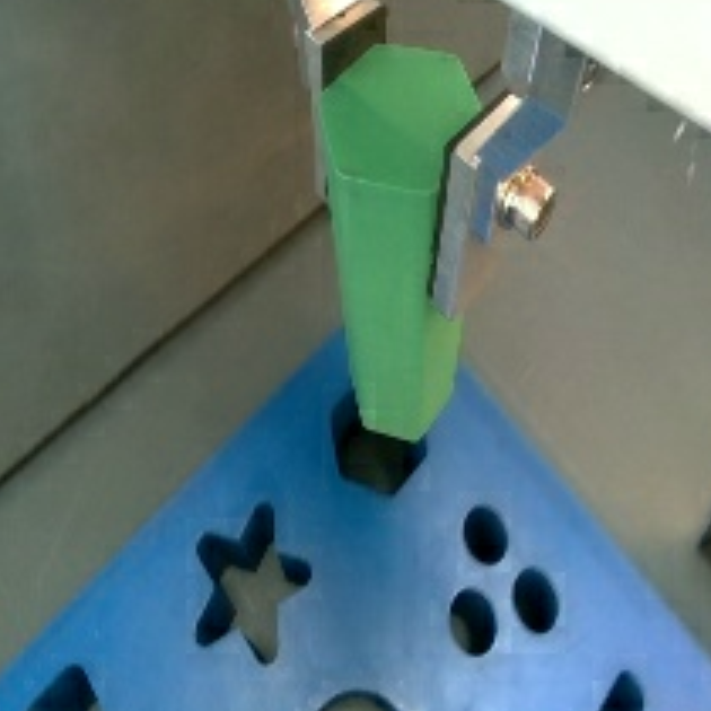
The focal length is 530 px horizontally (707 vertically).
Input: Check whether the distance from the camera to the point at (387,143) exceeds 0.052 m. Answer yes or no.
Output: Yes
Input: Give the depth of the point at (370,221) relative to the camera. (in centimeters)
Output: 13 cm
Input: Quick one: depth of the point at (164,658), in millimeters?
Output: 200 mm
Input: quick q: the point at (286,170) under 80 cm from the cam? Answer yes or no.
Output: Yes
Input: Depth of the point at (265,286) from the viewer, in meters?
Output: 0.32 m
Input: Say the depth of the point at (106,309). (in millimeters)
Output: 283 mm
